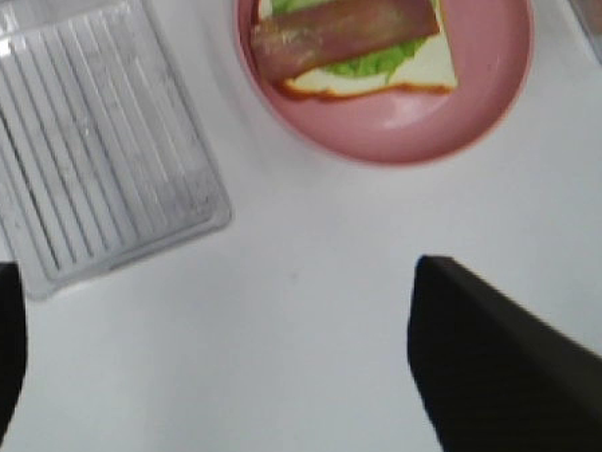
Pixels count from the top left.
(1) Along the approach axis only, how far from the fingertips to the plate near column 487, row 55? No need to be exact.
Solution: About 36 centimetres along the axis.
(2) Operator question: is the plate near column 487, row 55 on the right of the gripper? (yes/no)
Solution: Yes
